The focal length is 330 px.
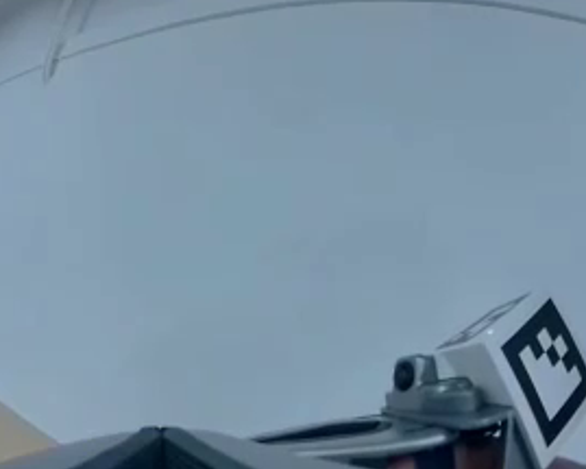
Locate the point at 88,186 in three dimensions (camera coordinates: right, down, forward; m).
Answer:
(-0.606, -0.163, 0.866)

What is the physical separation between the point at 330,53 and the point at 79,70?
93.7 cm

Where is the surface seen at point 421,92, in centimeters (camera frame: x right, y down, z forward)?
(32.5, -33.5, 82.1)

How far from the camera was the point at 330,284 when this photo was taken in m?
0.708

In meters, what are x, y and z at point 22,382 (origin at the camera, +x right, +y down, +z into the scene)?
(-0.765, 0.452, 0.684)

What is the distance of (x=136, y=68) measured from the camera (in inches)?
38.98

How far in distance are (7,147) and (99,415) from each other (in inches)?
45.63

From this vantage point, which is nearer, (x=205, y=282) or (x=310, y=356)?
(x=310, y=356)

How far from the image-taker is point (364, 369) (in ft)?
2.128

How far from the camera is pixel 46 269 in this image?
2.608 feet

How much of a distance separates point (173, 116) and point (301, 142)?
0.386 meters

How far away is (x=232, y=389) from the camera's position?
0.657m

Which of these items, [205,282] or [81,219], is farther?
[81,219]

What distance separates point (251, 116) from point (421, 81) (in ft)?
1.419

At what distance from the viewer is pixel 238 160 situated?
2.701ft

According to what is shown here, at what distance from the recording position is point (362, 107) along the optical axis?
2.708 ft

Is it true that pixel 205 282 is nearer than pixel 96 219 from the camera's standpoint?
Yes

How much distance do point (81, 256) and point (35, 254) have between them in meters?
0.210

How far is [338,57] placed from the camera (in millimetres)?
881

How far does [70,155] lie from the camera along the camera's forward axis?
3.008ft

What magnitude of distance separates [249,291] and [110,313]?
37.5 cm
